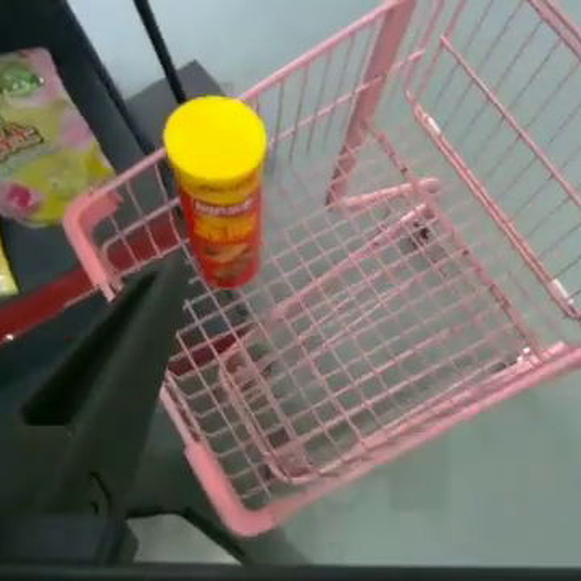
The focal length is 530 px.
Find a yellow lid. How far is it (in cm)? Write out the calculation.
Location: (213, 134)
Endpoints: (163, 140), (265, 140)
Size in the image = 265 − 163 = 102 px
True size ≈ 6.8 cm
Distance = focal length × true size / size in the image = 530 × 6.8 / 102 = 35.3 cm
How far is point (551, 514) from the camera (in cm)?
103.6
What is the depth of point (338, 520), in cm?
99.8
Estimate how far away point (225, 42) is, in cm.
140.2
